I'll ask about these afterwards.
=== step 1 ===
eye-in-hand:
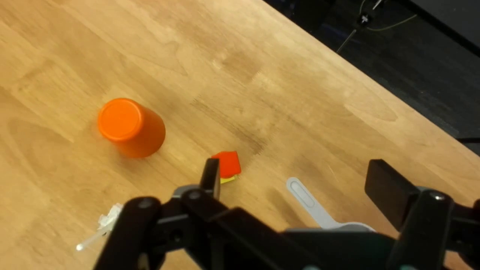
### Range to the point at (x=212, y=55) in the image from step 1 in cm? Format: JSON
{"answer_cm": 45}

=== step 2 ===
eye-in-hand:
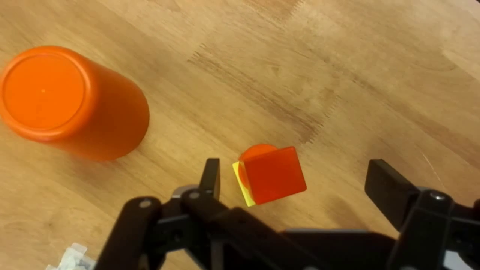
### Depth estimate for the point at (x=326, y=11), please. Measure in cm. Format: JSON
{"answer_cm": 26}

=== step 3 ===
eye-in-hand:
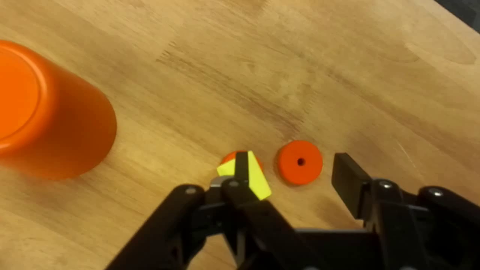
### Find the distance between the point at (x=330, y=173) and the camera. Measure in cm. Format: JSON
{"answer_cm": 25}

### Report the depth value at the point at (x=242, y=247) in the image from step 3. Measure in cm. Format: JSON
{"answer_cm": 10}

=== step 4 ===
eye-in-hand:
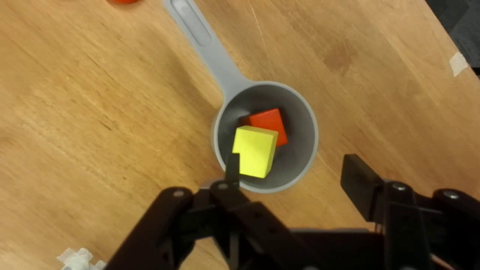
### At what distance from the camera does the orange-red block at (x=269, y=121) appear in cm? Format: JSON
{"answer_cm": 24}

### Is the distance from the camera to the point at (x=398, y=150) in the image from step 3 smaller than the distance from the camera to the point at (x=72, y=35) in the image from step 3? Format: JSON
{"answer": false}

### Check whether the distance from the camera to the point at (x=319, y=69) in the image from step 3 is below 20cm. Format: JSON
{"answer": false}

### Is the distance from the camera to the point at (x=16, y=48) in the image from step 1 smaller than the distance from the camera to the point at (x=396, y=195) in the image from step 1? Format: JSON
{"answer": false}

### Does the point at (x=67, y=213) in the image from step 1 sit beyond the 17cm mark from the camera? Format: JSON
{"answer": true}

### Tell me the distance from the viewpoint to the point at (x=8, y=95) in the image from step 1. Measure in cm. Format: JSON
{"answer_cm": 41}

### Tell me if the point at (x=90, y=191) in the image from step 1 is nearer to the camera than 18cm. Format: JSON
{"answer": false}

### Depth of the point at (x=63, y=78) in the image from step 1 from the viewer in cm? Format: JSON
{"answer_cm": 42}

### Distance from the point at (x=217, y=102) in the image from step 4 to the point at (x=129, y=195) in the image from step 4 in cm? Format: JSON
{"answer_cm": 12}

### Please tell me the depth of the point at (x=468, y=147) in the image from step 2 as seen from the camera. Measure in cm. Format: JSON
{"answer_cm": 26}

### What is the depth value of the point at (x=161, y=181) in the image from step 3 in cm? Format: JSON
{"answer_cm": 22}

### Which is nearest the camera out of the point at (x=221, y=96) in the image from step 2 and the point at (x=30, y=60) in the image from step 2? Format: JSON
{"answer": "point at (x=30, y=60) in the image from step 2"}

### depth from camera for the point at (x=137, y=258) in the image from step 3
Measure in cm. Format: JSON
{"answer_cm": 8}

